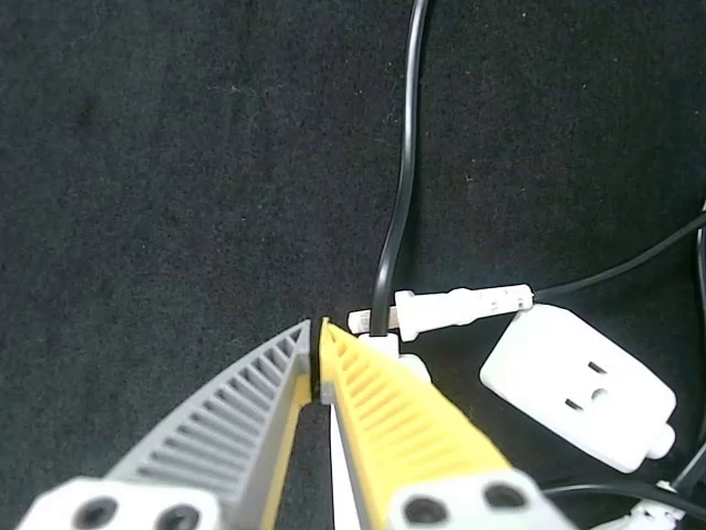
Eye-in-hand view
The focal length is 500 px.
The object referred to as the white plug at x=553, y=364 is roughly 5.7 centimetres long.
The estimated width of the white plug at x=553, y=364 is 2.9 centimetres.
